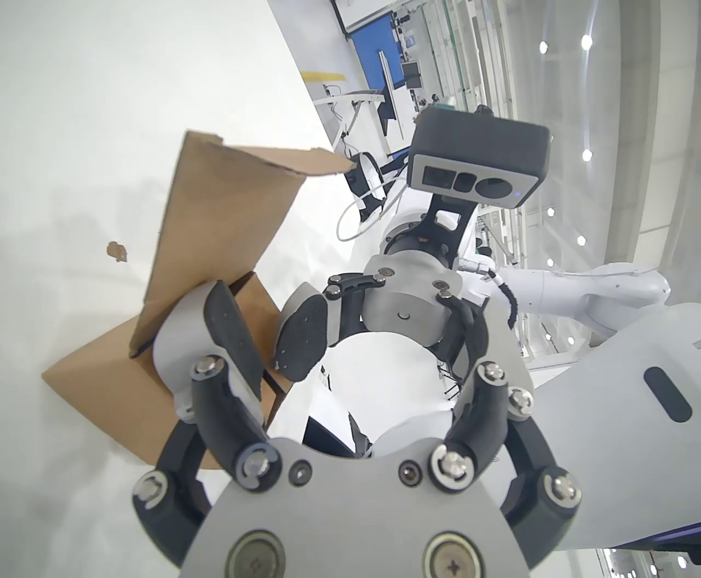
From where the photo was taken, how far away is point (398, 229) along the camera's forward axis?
236 millimetres

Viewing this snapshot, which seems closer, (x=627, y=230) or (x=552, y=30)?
(x=552, y=30)

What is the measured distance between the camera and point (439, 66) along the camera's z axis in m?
5.028

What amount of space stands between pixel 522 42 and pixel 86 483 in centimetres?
705.7

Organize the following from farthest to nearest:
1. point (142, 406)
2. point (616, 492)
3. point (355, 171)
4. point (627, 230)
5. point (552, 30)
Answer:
point (627, 230), point (552, 30), point (355, 171), point (616, 492), point (142, 406)

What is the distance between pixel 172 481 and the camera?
6.5cm

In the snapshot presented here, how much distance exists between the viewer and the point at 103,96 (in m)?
0.167

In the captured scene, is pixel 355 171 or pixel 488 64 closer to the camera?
pixel 355 171

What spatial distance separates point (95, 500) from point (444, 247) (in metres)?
0.273

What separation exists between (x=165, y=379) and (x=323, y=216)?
44.2 cm

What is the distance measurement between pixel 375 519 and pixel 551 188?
7033 millimetres

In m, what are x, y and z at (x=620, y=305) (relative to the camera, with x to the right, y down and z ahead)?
(0.451, 0.028, 0.421)

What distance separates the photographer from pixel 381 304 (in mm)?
176

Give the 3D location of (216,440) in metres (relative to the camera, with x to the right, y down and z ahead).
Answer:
(-0.034, 0.036, 0.061)

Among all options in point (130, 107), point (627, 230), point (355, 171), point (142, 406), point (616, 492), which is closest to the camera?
point (142, 406)

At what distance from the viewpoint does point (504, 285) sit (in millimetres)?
253

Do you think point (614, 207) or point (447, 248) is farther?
point (614, 207)

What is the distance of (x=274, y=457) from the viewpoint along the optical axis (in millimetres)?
58

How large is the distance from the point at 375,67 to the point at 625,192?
4.955 metres

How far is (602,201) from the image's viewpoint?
4.751 meters

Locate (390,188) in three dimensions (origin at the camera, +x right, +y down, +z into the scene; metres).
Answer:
(0.341, -1.049, 2.712)

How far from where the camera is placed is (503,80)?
4.818m

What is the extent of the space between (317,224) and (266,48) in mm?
309
